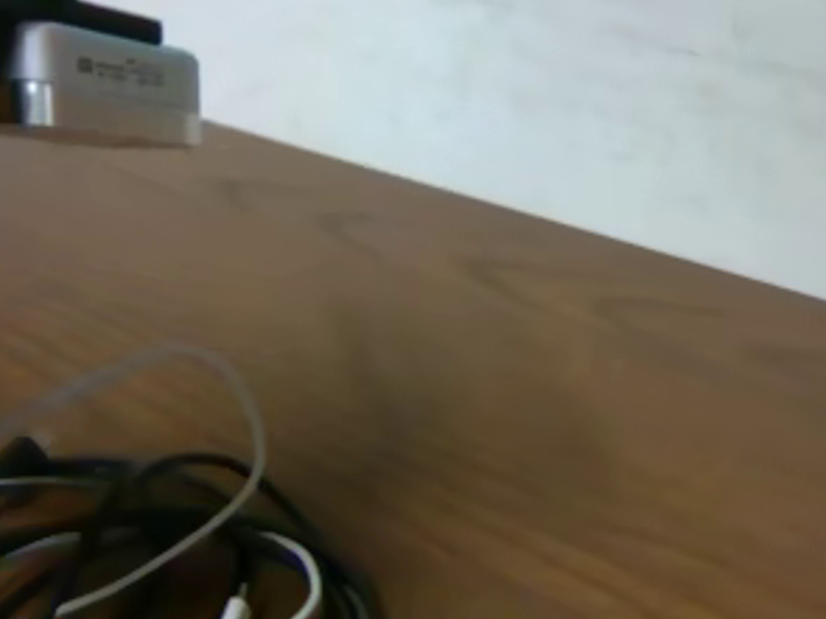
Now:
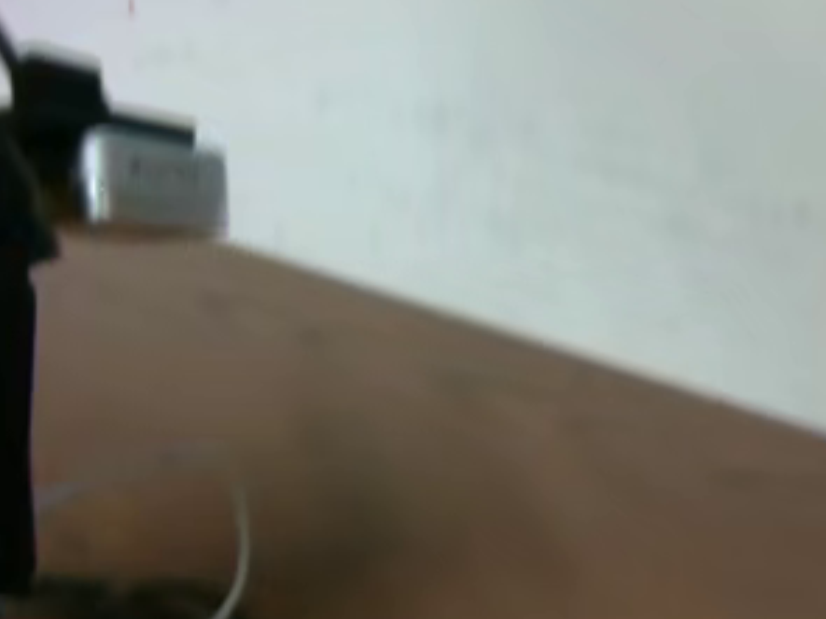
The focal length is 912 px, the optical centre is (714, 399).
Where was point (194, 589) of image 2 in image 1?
[226, 463]
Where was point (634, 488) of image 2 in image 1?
[668, 368]
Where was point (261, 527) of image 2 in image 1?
[292, 408]
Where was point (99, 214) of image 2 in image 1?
moved
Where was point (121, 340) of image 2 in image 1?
[143, 230]
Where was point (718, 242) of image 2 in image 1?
[749, 112]
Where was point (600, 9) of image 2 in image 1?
out of view
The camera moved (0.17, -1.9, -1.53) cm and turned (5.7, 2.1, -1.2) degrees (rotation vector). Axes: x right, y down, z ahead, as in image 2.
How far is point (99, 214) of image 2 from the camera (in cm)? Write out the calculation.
Match in image 1: it moved, so can't triangulate
Depth by eye ≈ 23.0 cm
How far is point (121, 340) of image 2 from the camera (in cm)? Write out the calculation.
Match in image 1: (143, 230)
Lens distortion: small
Corrected for the turn = (143, 230) rotated by (-5.7, -2.1, 1.2) degrees = (107, 307)
Parallax in y = 307 − 340 = -33 px
Pixels from centre = 307 − 399 = -92 px
Depth = (focal length × move down − pixels from centre × move ahead) / parallax = (912 × (-1.9) − (-92) × (-1.53)) / (-33) = (-1732.8 − 140.76) / (-33) = -1873.56 / (-33) = 56.8 cm
